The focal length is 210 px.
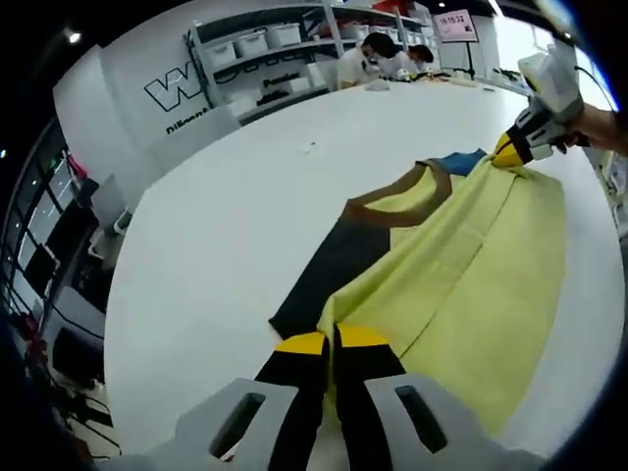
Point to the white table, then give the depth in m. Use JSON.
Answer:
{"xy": [245, 206], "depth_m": 0.265}

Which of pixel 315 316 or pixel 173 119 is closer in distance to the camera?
pixel 315 316

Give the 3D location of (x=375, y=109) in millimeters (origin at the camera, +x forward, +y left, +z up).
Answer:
(475, -154, 342)

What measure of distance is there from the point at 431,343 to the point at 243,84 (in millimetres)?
2720

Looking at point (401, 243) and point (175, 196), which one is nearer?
point (401, 243)

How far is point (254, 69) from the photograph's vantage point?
182.2 cm

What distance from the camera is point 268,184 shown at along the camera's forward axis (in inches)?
11.41

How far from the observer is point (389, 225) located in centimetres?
17.3

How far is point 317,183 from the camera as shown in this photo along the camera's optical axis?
25.6 centimetres

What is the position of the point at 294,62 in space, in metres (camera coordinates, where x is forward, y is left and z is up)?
(2.031, 0.313, 2.291)

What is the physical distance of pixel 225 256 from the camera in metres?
0.205

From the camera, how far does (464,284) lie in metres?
0.120

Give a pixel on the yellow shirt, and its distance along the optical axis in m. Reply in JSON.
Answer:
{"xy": [461, 265], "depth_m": 0.130}

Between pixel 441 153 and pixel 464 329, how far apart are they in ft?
0.805

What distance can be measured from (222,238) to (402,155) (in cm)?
26.2

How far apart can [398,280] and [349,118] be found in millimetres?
447

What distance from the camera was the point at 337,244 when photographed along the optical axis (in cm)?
17.3

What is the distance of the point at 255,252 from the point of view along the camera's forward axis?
0.198 metres

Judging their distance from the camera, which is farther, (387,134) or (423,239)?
(387,134)
